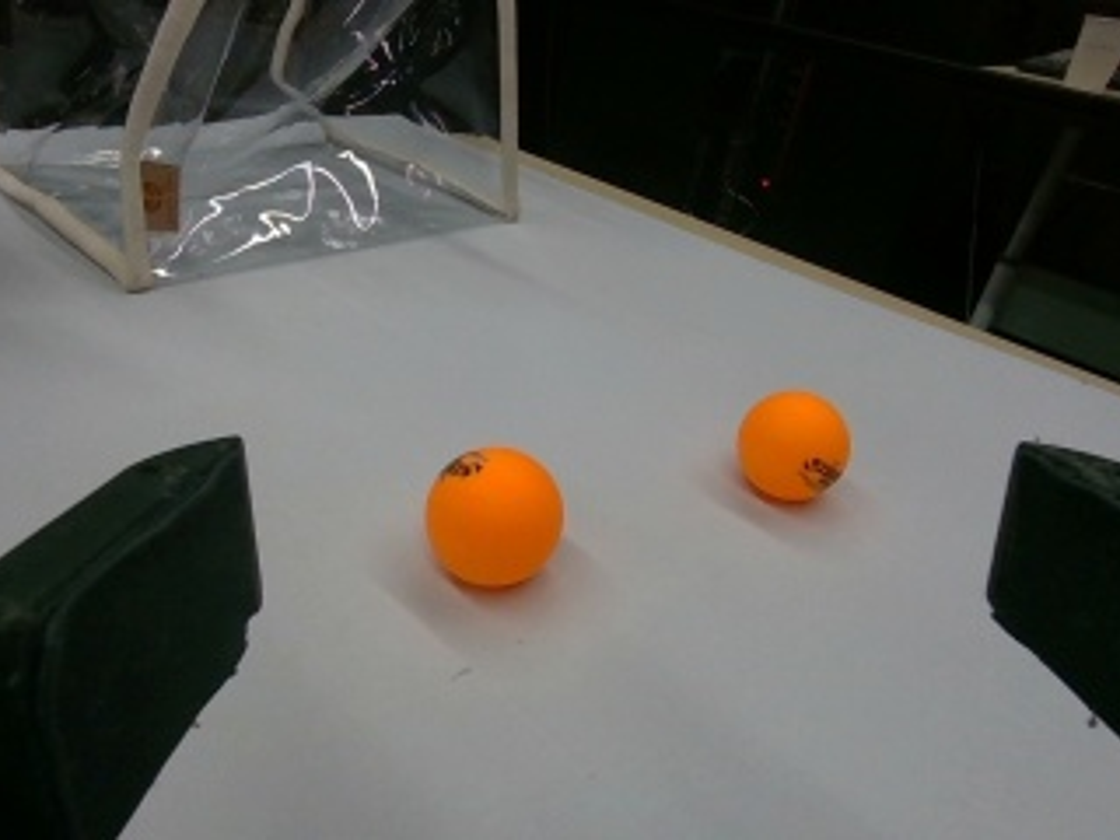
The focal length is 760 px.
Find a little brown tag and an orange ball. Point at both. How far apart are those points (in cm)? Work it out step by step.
Little brown tag: at (159, 173), depth ≈ 34.7 cm
Orange ball: at (495, 505), depth ≈ 20.6 cm
Difference across the image ≈ 21.5 cm
Depth difference = 34.7 − 20.6 = 14.1 cm
Total distance = √(difference across the image² + depth difference²) = √(21.5² + 14.1²) = 25.7 cm
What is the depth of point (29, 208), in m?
0.401
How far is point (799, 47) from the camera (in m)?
1.237
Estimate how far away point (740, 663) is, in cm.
21.7
